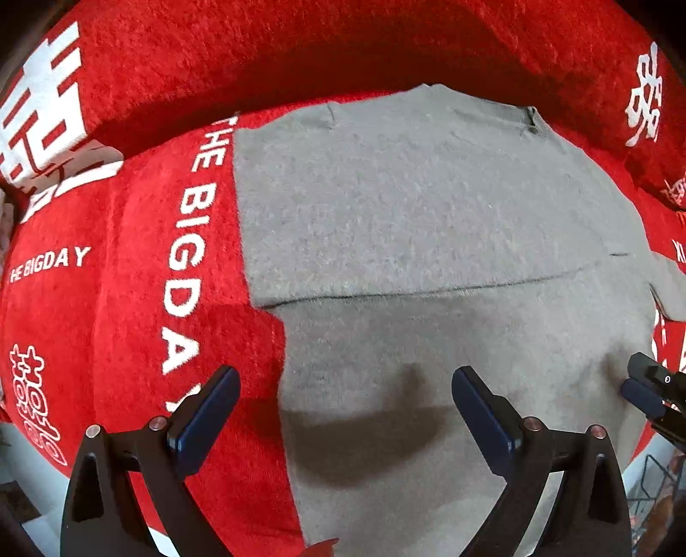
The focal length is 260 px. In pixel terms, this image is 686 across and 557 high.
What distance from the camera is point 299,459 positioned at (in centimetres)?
14.5

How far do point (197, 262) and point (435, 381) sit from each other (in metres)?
0.193

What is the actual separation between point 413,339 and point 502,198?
5.90 inches

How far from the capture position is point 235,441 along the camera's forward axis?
6.22 inches

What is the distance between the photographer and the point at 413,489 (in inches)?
5.26

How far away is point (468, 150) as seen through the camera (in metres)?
0.204

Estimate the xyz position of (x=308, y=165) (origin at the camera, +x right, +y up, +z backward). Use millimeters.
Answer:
(-25, 103, -196)

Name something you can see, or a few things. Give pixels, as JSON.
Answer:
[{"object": "red blanket", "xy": [106, 300]}]

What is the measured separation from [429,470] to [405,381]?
2.56 inches

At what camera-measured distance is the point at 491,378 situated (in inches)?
5.96

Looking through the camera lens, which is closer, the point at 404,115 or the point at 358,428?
the point at 358,428

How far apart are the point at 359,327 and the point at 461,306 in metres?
0.071

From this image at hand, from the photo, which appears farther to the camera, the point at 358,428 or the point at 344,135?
the point at 344,135

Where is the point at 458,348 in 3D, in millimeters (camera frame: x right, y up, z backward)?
(78, -37, -158)

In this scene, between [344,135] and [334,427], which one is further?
[344,135]

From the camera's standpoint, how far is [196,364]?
6.73 inches

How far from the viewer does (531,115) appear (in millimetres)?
212

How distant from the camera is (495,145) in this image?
0.208 m
